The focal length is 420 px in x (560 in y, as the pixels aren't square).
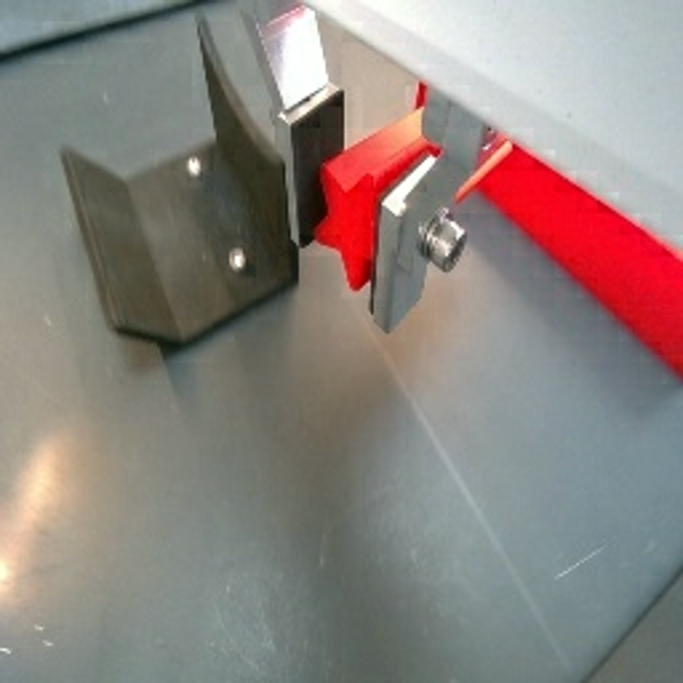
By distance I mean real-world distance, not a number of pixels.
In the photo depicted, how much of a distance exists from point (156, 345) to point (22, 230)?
0.410ft

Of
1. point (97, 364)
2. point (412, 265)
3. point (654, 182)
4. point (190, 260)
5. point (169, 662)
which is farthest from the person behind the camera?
point (190, 260)

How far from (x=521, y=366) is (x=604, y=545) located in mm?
80

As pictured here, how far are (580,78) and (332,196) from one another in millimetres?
90

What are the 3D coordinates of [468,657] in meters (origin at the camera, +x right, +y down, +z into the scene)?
(0.059, 0.104, 0.181)

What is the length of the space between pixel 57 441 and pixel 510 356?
256 millimetres

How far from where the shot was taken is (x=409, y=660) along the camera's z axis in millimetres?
180

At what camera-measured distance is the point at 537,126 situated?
0.060 metres

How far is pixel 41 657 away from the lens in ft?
0.580

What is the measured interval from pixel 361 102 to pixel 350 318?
170 millimetres

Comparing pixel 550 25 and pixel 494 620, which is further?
pixel 494 620

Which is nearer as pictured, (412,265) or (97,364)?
(412,265)

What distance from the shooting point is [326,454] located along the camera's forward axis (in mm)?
219

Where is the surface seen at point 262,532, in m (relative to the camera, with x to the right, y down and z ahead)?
(-0.034, 0.069, 0.201)

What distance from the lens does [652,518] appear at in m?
0.210

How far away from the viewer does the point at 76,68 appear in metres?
0.358

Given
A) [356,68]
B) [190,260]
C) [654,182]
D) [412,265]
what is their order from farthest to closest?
[356,68]
[190,260]
[412,265]
[654,182]

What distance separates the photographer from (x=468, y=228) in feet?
0.959

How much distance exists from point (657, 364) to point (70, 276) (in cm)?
36.7

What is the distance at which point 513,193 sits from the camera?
0.285m

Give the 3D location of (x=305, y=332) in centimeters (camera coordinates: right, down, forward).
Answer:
(-1.7, -0.4, 25.1)

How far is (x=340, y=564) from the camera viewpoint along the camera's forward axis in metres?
0.196

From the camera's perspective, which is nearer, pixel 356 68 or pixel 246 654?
pixel 246 654
